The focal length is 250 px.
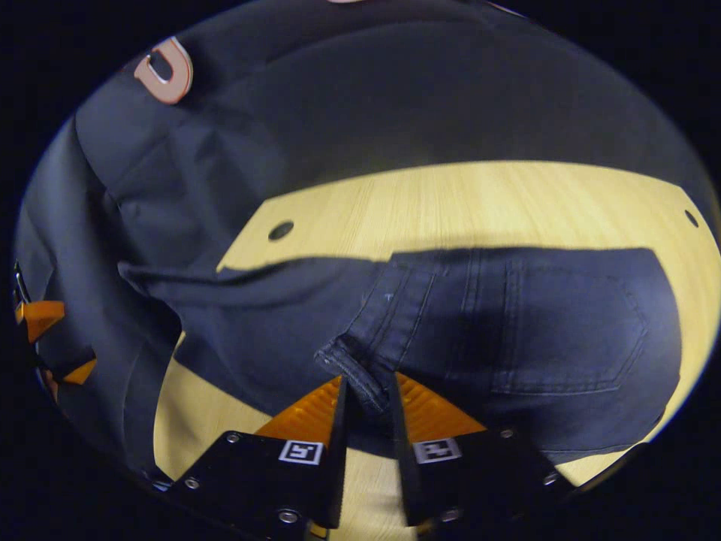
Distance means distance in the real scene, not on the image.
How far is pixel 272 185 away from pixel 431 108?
12.04 inches

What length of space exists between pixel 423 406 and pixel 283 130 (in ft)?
1.25

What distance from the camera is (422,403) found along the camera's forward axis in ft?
0.30

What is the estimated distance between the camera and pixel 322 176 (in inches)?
14.32

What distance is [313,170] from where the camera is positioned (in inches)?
13.88

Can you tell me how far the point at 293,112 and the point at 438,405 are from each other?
0.37 metres

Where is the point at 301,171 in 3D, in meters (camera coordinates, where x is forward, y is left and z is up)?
(0.358, 0.097, 0.185)

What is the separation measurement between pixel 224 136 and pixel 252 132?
54 millimetres

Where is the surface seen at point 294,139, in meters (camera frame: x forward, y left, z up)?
(0.295, 0.098, 0.219)

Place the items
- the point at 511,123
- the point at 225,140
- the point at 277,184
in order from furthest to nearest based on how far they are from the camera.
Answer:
the point at 277,184 > the point at 225,140 > the point at 511,123

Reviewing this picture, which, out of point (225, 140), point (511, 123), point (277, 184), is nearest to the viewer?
point (511, 123)

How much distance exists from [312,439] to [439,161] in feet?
1.20

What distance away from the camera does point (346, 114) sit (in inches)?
9.74

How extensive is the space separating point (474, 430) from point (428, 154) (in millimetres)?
345

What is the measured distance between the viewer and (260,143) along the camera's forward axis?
30.2cm

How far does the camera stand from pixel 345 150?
310 mm

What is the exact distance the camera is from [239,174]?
363mm

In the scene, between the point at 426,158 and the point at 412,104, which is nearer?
the point at 412,104

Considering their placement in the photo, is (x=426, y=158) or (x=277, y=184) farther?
(x=277, y=184)

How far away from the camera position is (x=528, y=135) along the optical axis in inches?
8.39

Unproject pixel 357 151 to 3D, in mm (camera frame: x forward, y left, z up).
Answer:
(308, 4, 195)

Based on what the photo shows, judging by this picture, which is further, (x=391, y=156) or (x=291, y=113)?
(x=391, y=156)

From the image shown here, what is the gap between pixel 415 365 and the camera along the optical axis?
129 mm
